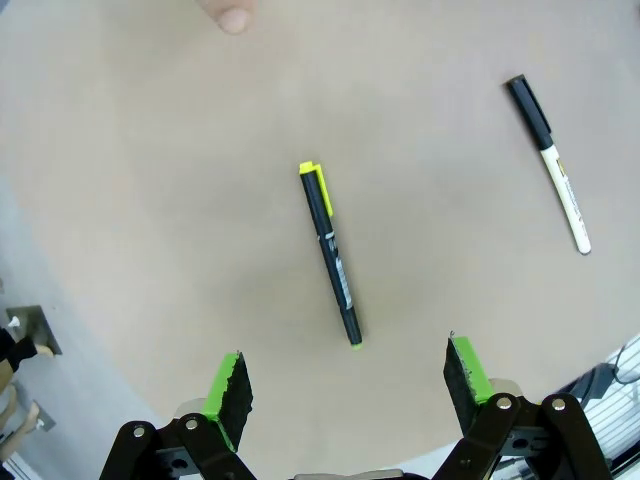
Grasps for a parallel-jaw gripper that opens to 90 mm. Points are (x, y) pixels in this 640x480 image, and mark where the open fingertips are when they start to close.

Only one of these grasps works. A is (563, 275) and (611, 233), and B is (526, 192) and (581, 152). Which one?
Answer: B

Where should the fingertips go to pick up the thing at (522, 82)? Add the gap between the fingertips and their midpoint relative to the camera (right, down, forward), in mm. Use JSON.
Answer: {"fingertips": [[538, 183], [571, 161]], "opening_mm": 33, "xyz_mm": [163, -49, 208]}

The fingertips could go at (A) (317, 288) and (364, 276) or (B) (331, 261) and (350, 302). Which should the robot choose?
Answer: A

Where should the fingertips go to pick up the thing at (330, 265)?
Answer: [[311, 267], [358, 257]]

